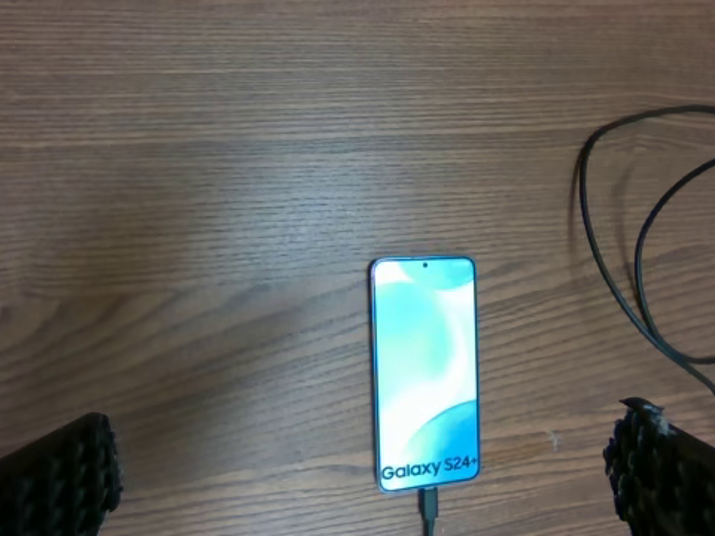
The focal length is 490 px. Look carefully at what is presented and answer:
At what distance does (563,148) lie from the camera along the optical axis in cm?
36.7

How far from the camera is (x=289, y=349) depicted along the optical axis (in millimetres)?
315

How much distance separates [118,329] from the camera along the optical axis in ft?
0.945

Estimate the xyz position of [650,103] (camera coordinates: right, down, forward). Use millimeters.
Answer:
(233, -131, 387)

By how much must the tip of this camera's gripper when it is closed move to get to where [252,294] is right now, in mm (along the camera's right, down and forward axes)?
(-65, -17, 213)

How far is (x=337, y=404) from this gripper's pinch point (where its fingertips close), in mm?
236

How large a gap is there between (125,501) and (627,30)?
491 millimetres

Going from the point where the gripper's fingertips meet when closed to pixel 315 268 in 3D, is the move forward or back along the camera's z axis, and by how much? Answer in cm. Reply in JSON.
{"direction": "forward", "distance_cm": 22.3}

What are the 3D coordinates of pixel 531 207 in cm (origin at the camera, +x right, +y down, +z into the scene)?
(12.8, -4.5, 36.0)

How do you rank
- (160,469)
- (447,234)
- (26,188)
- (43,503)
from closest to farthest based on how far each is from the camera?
(43,503) < (26,188) < (160,469) < (447,234)

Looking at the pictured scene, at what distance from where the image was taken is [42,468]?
7.5cm

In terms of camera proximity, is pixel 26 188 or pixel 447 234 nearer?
pixel 26 188

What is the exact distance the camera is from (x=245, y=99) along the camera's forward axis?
0.306 meters

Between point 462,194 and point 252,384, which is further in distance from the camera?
point 462,194

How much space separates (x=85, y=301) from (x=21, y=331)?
0.038 meters

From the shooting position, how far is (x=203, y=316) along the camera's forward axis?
0.987 ft

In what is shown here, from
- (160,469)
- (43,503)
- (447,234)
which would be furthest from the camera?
(447,234)

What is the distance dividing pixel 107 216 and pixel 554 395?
0.335 m

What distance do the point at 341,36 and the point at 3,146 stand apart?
0.707 ft

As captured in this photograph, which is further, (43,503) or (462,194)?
(462,194)

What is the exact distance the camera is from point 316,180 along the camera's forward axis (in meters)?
0.318

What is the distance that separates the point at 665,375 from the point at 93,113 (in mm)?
459

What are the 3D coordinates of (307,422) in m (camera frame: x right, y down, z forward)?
(-0.033, 0.102, 0.319)

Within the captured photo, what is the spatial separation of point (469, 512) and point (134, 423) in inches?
9.46

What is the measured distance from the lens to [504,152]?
35.4 cm

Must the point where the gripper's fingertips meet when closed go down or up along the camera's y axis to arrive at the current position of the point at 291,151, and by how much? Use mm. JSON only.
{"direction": "up", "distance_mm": 110}

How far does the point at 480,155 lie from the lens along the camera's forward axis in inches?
13.73
